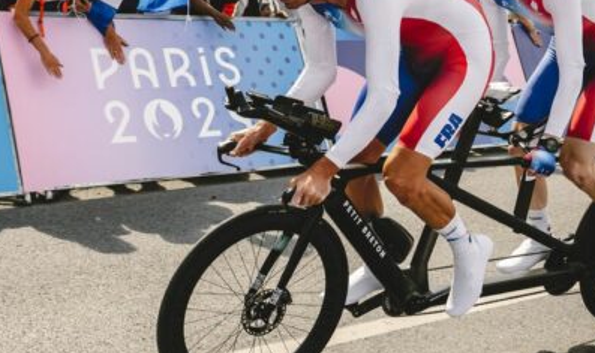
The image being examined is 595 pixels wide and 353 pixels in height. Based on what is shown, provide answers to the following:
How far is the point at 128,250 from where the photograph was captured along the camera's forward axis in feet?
18.9

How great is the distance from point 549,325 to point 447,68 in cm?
166

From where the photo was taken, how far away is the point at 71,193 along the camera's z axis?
7.33 metres

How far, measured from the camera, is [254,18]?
888cm

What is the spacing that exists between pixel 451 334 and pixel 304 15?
1743mm

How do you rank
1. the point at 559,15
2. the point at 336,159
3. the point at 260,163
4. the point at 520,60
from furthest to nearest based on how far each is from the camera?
the point at 520,60
the point at 260,163
the point at 559,15
the point at 336,159

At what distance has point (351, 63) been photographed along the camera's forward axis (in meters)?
9.47

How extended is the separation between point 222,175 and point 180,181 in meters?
0.38

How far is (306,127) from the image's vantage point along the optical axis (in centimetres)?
345

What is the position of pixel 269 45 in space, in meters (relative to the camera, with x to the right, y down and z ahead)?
(-0.28, -1.27, 8.88)

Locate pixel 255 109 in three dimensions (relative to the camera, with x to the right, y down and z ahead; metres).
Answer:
(-0.15, -0.24, 3.36)

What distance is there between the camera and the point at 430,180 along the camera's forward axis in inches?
154

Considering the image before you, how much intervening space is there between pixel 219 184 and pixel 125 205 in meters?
1.19

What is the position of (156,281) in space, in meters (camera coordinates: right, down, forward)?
(-0.79, 0.60, 5.14)

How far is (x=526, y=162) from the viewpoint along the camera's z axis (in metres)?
4.04

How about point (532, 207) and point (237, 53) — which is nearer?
point (532, 207)

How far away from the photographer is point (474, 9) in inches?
153

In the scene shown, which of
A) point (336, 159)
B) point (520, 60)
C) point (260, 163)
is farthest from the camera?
point (520, 60)

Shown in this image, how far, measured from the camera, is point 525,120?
5.06 m

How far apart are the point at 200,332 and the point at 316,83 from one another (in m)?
1.23

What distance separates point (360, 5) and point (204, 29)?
199 inches

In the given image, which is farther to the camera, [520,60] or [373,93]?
[520,60]

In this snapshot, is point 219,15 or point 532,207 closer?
point 532,207
